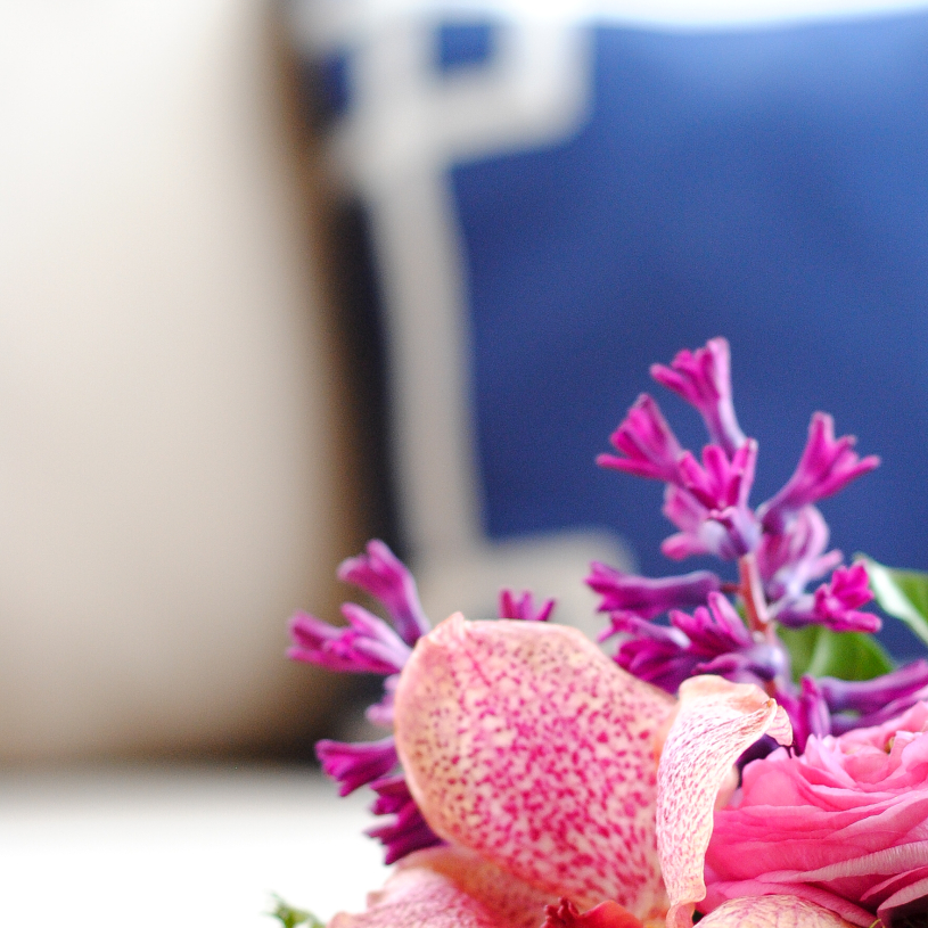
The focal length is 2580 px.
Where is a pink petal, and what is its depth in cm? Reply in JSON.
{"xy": [535, 756], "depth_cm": 48.8}
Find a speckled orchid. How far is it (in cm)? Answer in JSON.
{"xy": [553, 881], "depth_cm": 49.7}
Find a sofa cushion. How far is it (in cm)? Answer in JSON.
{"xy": [805, 244], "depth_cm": 111.1}
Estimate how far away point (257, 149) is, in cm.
119.2
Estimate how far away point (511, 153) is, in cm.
110.9
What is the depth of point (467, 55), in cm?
111.6
